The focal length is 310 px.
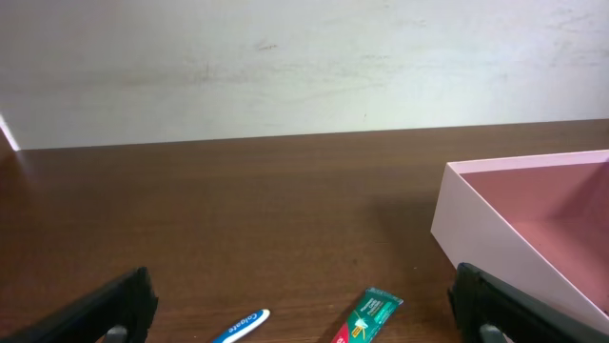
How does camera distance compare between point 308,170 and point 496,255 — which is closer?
point 496,255

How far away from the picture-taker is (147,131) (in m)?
0.606

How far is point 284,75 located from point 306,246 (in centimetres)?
34.2

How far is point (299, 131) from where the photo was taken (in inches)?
24.54

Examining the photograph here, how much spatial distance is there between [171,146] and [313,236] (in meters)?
0.378

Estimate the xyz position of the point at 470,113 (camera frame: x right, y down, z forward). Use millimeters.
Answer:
(336, -118, 623)

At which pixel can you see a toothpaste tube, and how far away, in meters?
(366, 317), 0.255 meters

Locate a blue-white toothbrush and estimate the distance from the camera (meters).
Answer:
(242, 327), 0.255 meters

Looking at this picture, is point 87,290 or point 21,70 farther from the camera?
point 21,70

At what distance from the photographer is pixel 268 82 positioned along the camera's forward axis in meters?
0.573

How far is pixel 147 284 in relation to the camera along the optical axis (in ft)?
0.302

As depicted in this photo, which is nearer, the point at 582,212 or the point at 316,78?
the point at 582,212

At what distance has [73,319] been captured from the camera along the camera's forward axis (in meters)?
0.064

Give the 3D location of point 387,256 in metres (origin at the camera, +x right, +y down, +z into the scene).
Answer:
(0.089, 0.091, 0.333)

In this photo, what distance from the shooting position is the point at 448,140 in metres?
0.578

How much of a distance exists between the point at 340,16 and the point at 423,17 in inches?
5.77

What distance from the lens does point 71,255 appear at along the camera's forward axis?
0.348m

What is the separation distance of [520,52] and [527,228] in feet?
1.257

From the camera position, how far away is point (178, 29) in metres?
0.521
